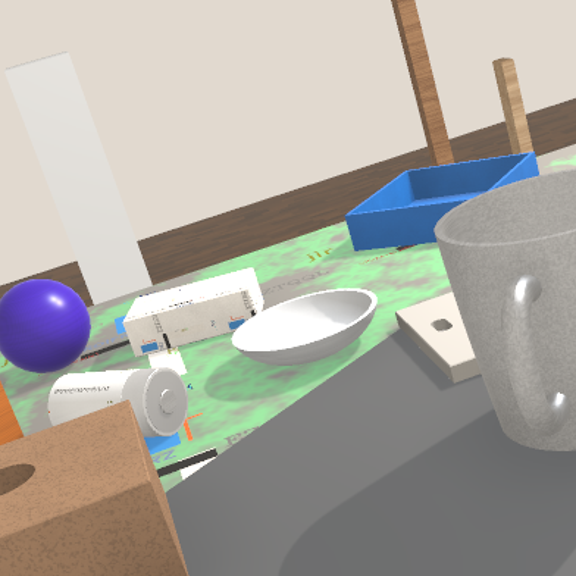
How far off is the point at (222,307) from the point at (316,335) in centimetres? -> ~8 centimetres.
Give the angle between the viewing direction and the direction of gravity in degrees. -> ~74 deg.
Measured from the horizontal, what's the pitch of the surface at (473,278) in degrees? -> ~87 deg.
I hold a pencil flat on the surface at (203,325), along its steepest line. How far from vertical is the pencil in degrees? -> ~0 deg.
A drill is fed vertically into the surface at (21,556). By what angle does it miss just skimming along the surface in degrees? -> ~0 deg.
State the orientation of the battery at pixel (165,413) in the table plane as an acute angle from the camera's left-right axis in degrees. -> ~30 deg.
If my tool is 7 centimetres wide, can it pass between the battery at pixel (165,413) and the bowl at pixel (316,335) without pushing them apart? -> No.
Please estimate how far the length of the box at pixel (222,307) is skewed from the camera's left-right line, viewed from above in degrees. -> ~3 deg.
